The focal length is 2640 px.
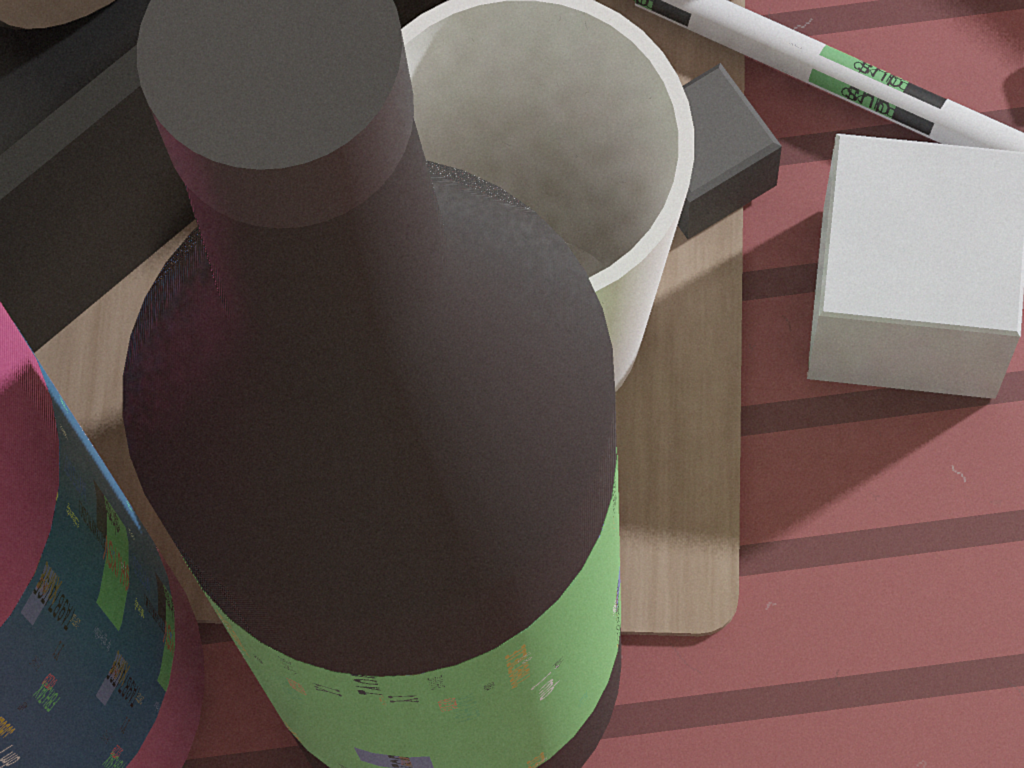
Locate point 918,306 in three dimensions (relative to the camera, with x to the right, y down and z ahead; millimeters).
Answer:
(86, -16, 560)

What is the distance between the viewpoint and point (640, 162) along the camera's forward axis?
1.795 ft

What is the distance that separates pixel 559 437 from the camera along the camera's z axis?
38.8cm

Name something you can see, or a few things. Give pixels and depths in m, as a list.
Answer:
- bottle [373,404]: 0.358 m

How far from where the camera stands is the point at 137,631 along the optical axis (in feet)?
1.659

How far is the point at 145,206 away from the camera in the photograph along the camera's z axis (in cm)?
59.4

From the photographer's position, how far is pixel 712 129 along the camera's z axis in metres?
0.592

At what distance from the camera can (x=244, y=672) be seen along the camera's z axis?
58.5 centimetres

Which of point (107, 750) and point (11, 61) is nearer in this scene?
point (107, 750)

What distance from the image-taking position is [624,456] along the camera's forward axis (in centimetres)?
59.4

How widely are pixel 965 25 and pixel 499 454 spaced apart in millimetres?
290

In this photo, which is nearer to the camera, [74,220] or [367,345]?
[367,345]

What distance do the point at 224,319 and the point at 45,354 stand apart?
0.261 metres

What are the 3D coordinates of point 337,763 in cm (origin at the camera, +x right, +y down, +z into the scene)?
(-3.4, 7.5, 52.1)

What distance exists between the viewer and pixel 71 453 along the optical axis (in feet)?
1.468

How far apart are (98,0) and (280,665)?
0.237 m

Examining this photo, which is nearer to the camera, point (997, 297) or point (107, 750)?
point (107, 750)

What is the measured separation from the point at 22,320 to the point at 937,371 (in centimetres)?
20.4
